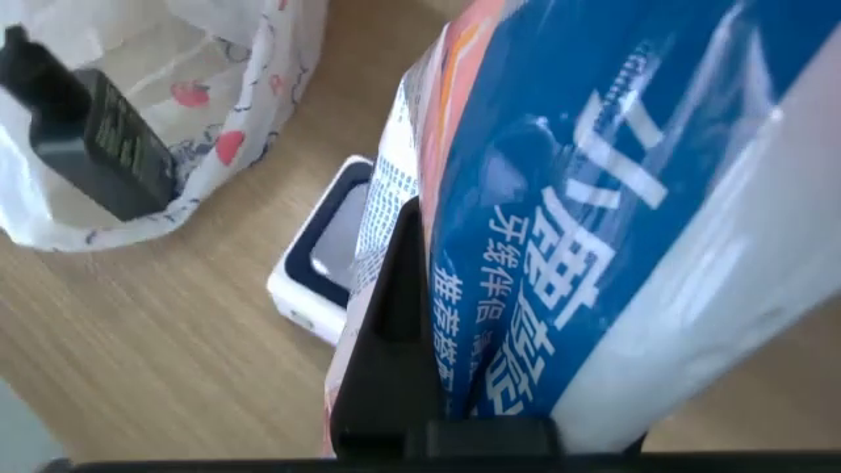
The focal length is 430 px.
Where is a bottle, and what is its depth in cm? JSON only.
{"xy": [95, 142], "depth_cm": 25.8}
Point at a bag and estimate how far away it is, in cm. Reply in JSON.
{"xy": [212, 72], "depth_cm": 38.4}
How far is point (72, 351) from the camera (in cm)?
27.8
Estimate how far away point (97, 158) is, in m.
0.264
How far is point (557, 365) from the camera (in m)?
0.061
